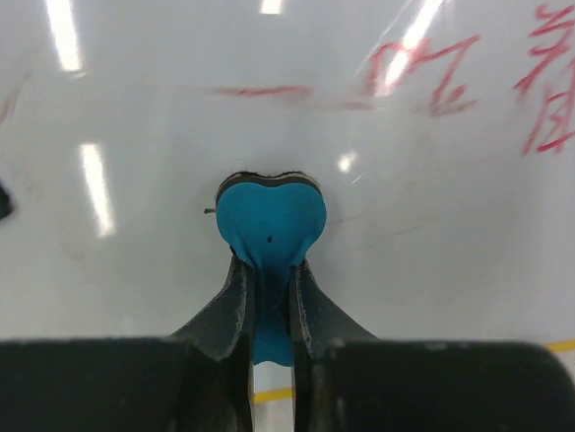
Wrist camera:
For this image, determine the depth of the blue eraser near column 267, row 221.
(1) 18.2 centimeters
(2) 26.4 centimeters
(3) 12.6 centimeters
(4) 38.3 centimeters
(3)

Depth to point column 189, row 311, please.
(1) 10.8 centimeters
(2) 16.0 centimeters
(2)

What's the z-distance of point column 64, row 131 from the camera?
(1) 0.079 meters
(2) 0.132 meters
(2)

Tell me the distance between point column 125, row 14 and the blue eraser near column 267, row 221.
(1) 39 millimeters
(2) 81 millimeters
(2)

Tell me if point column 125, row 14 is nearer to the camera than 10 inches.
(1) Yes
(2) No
(1)

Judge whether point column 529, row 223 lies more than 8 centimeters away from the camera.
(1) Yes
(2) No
(1)

